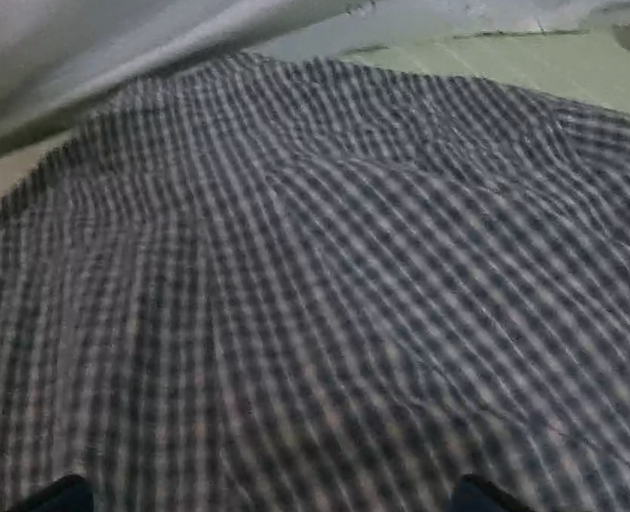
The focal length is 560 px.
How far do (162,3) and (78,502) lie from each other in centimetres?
38.1

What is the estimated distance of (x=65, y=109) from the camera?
0.42m

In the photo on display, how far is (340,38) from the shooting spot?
45.2 centimetres

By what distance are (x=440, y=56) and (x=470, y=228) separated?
265mm

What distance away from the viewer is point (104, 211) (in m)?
0.34

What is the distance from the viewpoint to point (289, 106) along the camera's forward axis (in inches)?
15.88

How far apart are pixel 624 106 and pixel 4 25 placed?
48.1 cm

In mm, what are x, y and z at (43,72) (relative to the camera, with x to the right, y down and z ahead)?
(-209, -152, 393)

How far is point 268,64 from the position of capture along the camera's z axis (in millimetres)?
444

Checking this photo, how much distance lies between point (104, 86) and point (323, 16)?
183 mm

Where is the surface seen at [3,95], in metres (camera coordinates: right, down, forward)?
(-0.245, -0.139, 0.392)

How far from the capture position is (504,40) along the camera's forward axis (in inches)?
19.27

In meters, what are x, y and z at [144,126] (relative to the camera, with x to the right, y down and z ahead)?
(-0.124, -0.099, 0.400)

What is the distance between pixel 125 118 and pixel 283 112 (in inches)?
4.79

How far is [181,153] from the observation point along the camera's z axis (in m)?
0.38

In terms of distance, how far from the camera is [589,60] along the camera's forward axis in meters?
0.46

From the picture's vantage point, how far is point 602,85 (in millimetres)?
424
